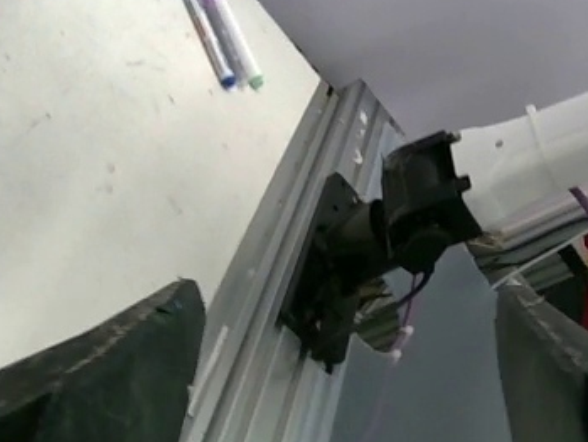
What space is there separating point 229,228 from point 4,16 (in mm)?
201

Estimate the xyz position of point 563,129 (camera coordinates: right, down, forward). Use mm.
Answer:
(189, -64, 445)

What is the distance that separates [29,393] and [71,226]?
325 millimetres

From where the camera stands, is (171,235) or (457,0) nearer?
(171,235)

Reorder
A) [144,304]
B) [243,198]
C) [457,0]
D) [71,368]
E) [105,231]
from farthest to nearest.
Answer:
[457,0]
[243,198]
[105,231]
[144,304]
[71,368]

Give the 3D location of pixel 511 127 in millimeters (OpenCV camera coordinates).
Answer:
(159, -69, 470)

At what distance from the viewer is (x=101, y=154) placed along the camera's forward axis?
44.3 cm

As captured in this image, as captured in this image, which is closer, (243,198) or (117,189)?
(117,189)

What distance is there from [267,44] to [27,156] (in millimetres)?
332

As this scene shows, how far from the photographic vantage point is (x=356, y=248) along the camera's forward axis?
0.540 meters

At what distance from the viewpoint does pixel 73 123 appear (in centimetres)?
43.5

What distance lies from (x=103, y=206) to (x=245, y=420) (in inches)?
6.46

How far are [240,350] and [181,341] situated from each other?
326mm

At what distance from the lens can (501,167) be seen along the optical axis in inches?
18.07

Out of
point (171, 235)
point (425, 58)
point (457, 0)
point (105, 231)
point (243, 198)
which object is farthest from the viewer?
point (425, 58)

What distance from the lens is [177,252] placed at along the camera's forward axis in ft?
1.493

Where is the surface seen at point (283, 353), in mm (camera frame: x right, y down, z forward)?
(-7, 98, 494)

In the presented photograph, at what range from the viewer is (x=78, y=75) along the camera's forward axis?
45.6cm

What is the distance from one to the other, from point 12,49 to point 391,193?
273 millimetres

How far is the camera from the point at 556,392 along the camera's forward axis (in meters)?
0.097

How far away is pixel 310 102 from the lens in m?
0.696

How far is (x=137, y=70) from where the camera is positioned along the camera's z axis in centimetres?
50.4

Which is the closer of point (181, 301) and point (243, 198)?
point (181, 301)
